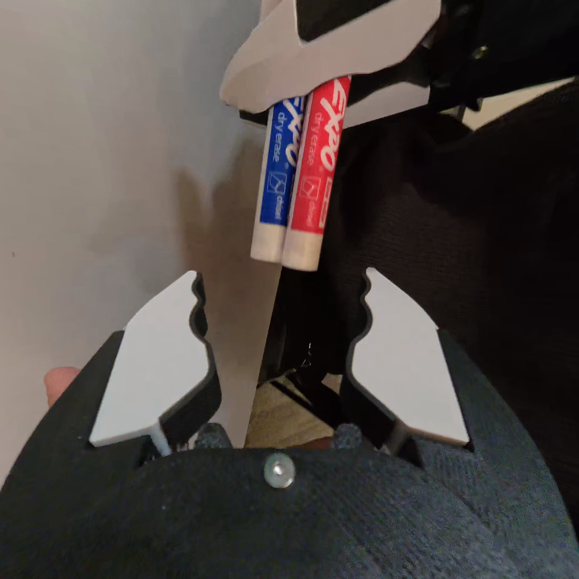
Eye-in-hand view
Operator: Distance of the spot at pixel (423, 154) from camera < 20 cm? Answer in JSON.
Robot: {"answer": false}
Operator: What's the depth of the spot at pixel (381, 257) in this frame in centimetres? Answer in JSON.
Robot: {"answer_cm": 28.8}
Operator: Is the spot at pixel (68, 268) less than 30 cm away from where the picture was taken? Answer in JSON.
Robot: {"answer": true}
